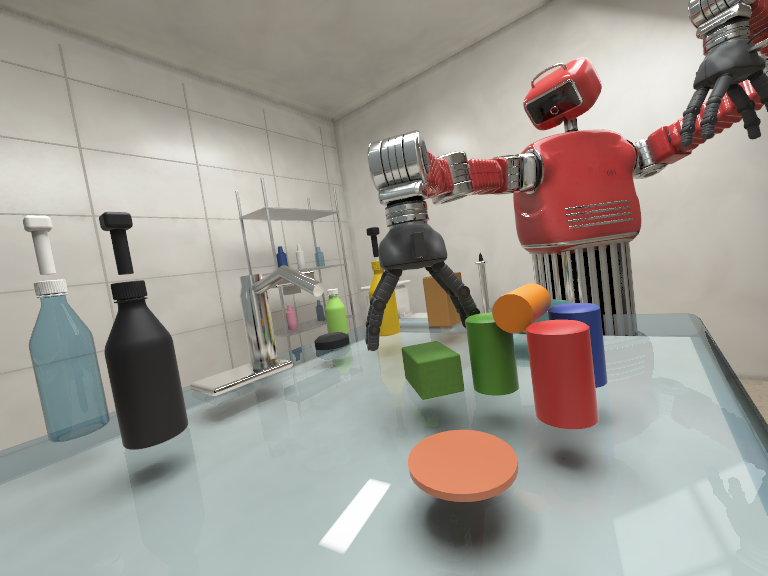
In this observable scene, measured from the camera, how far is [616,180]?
989 millimetres

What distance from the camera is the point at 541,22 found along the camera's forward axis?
7.940ft

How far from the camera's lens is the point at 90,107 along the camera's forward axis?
210.0cm

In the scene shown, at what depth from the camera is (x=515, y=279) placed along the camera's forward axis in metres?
2.788

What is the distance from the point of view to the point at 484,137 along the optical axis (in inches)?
109.46

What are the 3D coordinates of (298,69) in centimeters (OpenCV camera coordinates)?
(-70.6, -180.3, 273.9)

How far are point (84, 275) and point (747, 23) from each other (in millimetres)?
2872

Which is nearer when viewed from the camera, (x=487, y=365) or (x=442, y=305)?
(x=487, y=365)

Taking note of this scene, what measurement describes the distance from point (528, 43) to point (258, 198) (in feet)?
8.160

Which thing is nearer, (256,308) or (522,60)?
(256,308)

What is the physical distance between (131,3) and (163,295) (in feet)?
5.741

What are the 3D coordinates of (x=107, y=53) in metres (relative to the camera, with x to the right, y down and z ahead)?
(-1.823, -1.546, 2.188)

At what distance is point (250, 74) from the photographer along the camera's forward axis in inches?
106.87

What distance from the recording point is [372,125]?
345.5 cm

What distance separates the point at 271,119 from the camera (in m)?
3.144

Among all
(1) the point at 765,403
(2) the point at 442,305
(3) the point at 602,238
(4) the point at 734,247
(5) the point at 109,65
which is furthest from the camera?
(5) the point at 109,65

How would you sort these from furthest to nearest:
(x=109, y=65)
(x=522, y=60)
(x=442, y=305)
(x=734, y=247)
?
1. (x=522, y=60)
2. (x=109, y=65)
3. (x=734, y=247)
4. (x=442, y=305)

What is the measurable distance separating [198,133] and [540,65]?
8.724ft

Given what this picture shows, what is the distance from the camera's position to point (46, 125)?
193.7cm

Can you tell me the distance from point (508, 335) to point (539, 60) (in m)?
2.879

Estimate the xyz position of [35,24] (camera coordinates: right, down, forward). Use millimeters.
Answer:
(-2027, -1533, 1930)

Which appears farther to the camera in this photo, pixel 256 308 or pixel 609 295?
pixel 609 295

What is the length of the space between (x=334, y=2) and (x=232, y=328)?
2413mm
